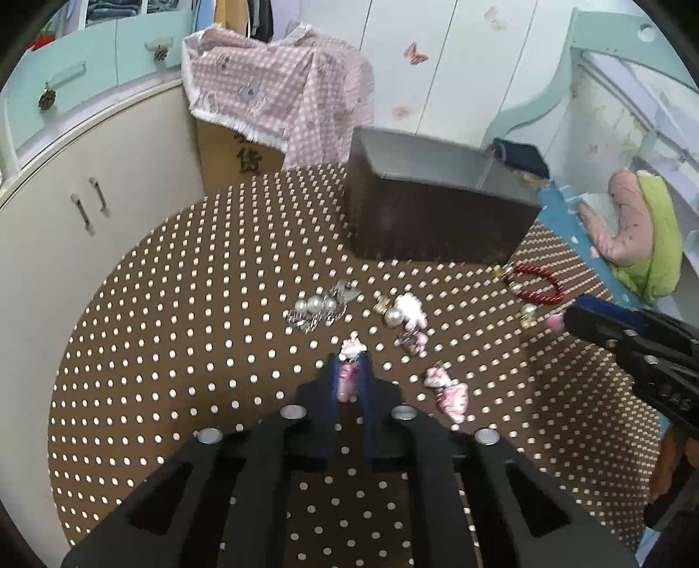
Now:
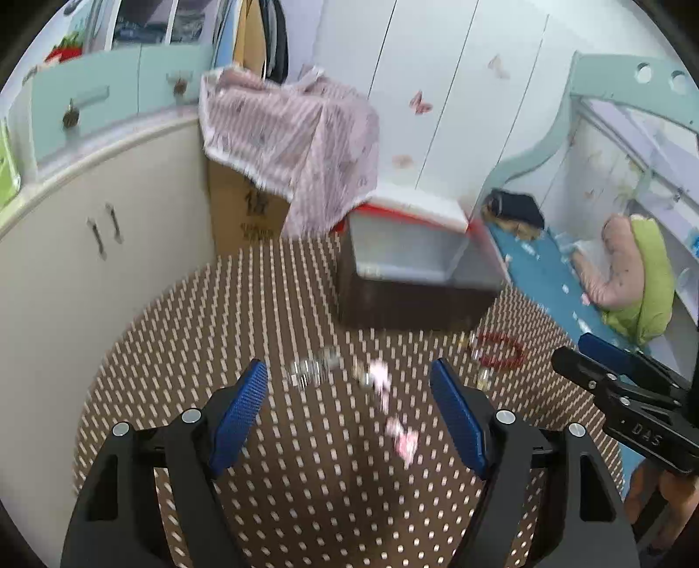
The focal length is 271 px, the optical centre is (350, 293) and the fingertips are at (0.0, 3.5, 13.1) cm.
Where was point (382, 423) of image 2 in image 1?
[421, 371]
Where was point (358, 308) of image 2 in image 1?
[377, 229]
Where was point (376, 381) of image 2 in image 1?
[407, 319]
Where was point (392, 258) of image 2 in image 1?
[413, 167]
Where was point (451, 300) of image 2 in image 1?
[488, 215]
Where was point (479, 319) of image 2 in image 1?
[513, 250]
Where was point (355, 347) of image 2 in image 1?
[375, 276]
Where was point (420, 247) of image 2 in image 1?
[443, 161]
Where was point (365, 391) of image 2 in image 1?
[393, 329]
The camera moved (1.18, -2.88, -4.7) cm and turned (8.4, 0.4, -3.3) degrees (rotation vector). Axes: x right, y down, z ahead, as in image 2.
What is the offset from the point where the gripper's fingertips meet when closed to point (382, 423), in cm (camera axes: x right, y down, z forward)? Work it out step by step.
Same point in image 1: (421, 371)
Lens distortion: small
Corrected for the turn = (421, 371) rotated by (-8.4, -0.4, 3.3) degrees = (417, 420)
Parallax in x = 417 − 382 = 35 px
Pixels from centre = 417 − 350 = 67 px
Depth = (focal length × move right − pixels from centre × move ahead) ÷ parallax = (271 × 1.18 − 67 × (-4.7)) ÷ 35 = (319.78 − (-314.9)) ÷ 35 = 634.68 ÷ 35 = 18.1 cm
Right of the camera ≈ 2.4 cm
Down from the camera ≈ 9.6 cm
Offset = (right, down, depth) − fingertips = (2.4, 9.6, 18.1) − (0.0, 3.5, 13.1) = (2.4, 6.1, 5.0) cm
Between the fingers? no
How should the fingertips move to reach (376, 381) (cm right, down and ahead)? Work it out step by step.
Same point in image 1: (407, 319)
Lens distortion: small
Corrected for the turn = (407, 319) rotated by (-8.4, -0.4, 3.3) degrees = (404, 363)
Parallax in x = 404 − 376 = 28 px
Pixels from centre = 404 − 350 = 54 px
Depth = (focal length × move right − pixels from centre × move ahead) ÷ parallax = (271 × 1.18 − 54 × (-4.7)) ÷ 28 = (319.78 − (-253.8)) ÷ 28 = 573.58 ÷ 28 = 20.5 cm
Right of the camera ≈ 2.0 cm
Down from the camera ≈ 6.9 cm
Offset = (right, down, depth) − fingertips = (2.0, 6.9, 20.5) − (0.0, 3.5, 13.1) = (2.0, 3.4, 7.4) cm
Between the fingers? no
